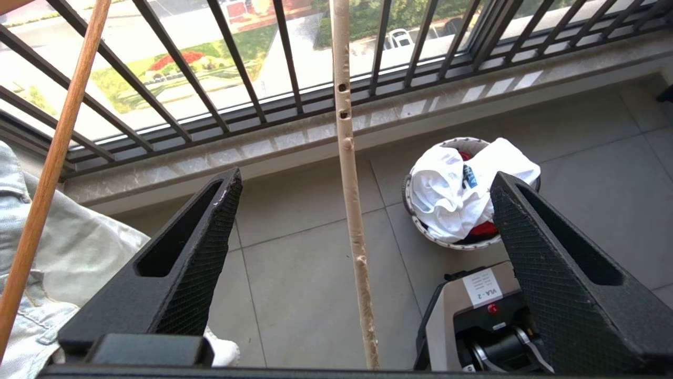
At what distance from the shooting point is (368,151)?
1.413 meters

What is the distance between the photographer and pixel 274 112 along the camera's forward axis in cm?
112.8

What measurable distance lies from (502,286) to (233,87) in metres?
1.002

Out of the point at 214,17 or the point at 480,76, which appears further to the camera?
the point at 480,76

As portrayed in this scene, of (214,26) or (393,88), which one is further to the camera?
(393,88)

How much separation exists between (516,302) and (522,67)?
828 millimetres

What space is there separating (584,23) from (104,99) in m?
1.484

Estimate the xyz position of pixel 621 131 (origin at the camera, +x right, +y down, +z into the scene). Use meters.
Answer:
(1.230, -0.263, 1.473)

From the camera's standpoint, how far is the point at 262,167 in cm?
127.2

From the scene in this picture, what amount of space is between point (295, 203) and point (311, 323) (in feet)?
1.500

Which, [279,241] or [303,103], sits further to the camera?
[279,241]

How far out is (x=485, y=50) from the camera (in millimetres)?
1105

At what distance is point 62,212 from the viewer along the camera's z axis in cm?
49.3

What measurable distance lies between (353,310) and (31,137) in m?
1.104

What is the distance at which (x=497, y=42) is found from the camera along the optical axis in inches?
47.02

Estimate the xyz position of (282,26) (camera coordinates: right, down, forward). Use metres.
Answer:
(-0.125, -0.377, 0.776)

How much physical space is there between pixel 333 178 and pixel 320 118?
290mm

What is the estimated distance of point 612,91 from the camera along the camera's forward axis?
1.514 meters

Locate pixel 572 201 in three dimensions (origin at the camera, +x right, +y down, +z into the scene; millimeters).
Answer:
(958, 37, 1389)

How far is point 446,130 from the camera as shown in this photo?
1.416 meters

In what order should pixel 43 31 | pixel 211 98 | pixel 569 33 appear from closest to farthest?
pixel 43 31 → pixel 211 98 → pixel 569 33

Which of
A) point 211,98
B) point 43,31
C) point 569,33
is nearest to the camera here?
point 43,31

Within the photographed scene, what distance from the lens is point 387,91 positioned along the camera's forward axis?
3.771 feet
